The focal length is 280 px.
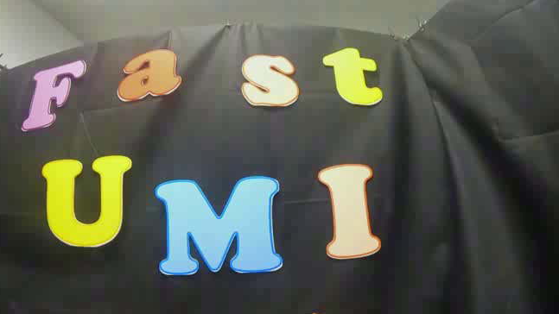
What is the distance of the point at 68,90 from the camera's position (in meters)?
0.745

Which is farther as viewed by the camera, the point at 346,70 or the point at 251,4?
the point at 251,4

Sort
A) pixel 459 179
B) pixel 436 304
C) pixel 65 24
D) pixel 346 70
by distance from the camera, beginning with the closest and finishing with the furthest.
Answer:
1. pixel 436 304
2. pixel 459 179
3. pixel 346 70
4. pixel 65 24

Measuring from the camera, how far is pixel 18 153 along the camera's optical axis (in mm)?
607

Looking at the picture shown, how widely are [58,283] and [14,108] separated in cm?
71.0

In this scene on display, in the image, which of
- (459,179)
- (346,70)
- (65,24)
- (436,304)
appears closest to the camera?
(436,304)

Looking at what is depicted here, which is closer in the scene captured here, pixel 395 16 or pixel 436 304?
pixel 436 304

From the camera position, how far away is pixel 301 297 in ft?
2.343

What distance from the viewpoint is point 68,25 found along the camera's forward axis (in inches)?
55.84

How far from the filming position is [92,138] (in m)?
0.743

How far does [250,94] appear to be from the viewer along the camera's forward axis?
913 millimetres

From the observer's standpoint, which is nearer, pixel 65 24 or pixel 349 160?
pixel 349 160

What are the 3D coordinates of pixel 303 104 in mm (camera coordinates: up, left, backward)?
(203, -86, -936)

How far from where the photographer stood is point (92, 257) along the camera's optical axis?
63.3cm

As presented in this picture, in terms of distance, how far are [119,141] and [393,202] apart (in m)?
0.902

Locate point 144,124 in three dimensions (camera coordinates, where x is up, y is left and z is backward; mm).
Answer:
(129, 414, -798)

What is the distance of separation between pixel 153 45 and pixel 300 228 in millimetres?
916

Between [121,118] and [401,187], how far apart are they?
0.947m

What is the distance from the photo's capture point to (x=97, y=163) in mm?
721

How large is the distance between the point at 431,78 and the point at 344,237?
0.840 meters

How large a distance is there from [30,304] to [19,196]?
421 millimetres

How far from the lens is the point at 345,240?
0.787 metres

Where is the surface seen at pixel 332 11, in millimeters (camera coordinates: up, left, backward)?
(1070, -377, -1535)
